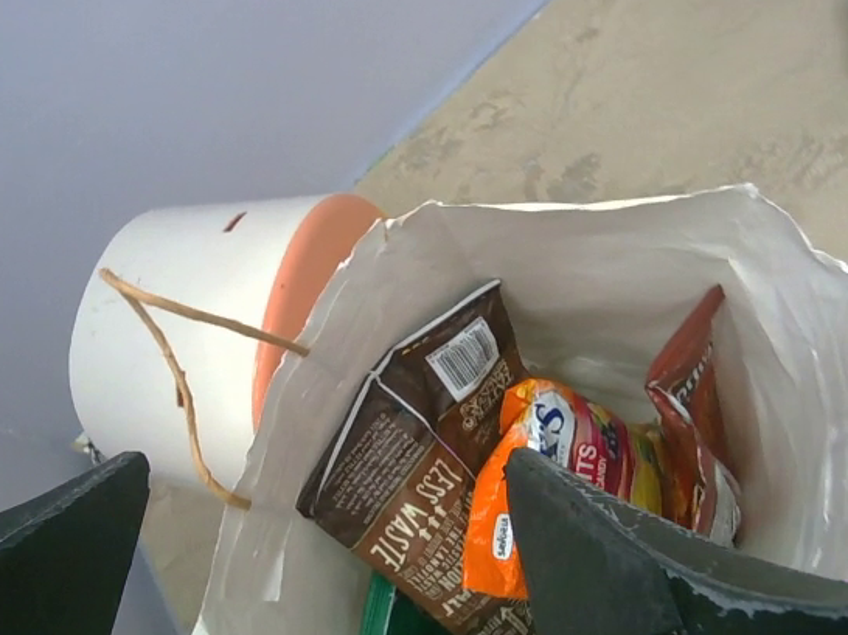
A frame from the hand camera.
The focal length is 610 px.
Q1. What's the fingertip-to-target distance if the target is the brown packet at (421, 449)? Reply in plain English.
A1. It measures 0.188 m.

